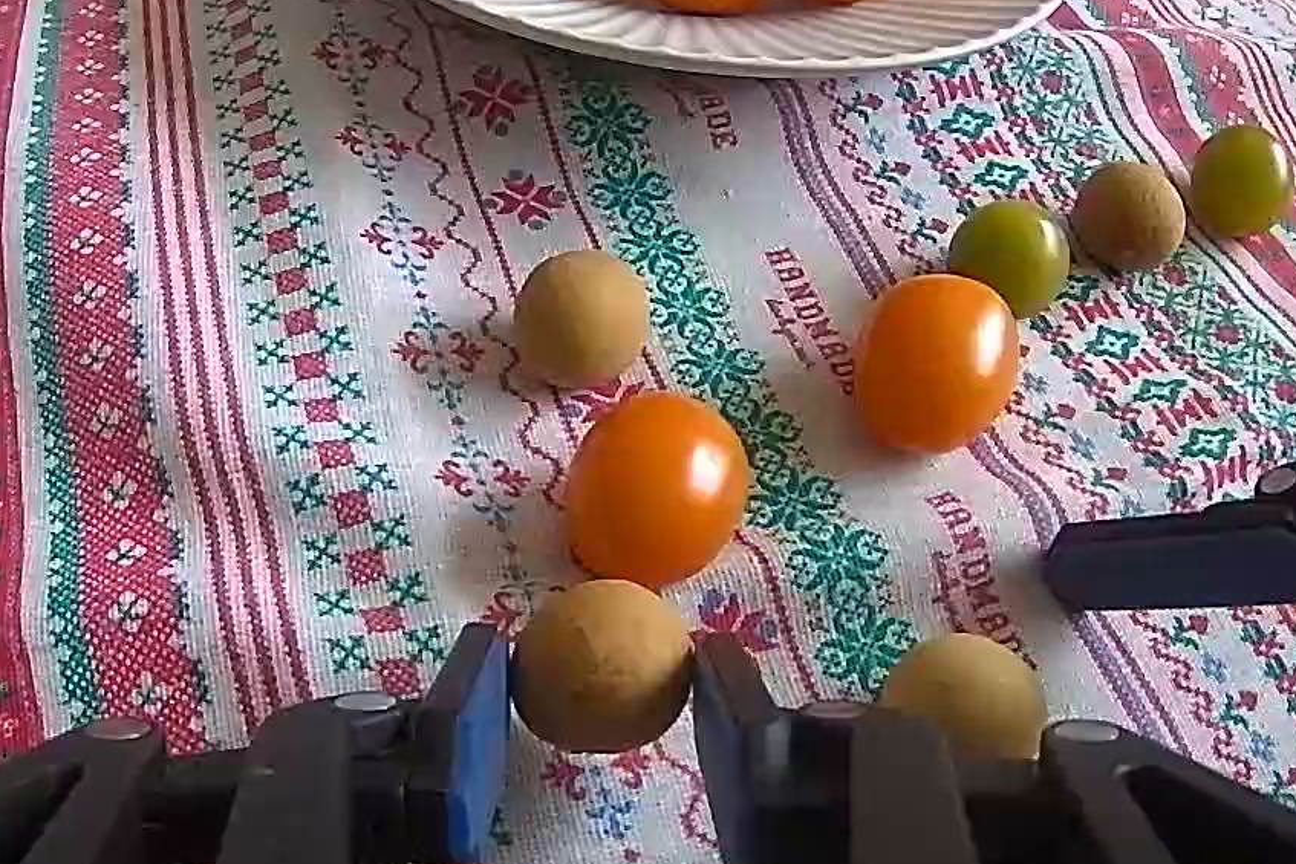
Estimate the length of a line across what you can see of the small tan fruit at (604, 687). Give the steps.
True size: about 2.3 cm
Endpoints: (604, 578), (604, 753)
Size in pixels = 753 - 578 = 175 px
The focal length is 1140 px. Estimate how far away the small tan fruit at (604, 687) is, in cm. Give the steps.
Distance from the camera = focal length * true size / size in pixels = 1140 * 2.3 / 175 = 15.0 cm
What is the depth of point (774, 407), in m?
0.23
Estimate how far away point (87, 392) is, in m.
0.21
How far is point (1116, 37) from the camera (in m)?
0.30
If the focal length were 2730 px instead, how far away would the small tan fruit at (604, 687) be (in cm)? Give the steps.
Distance from the camera = focal length * true size / size in pixels = 2730 * 2.3 / 175 = 35.9 cm
